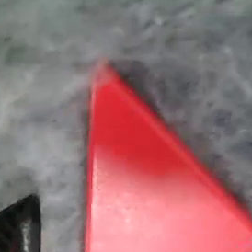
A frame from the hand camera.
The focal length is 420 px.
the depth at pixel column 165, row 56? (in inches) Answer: 4.0 inches.
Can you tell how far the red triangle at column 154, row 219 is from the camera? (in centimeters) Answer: 11.7 centimeters.
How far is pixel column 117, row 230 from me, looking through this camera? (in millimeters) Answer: 118 millimeters.
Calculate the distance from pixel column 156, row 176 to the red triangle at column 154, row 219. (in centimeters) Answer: 1.4 centimeters.
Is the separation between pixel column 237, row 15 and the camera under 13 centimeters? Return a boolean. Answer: True
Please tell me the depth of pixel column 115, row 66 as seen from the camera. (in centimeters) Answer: 10.1 centimeters.
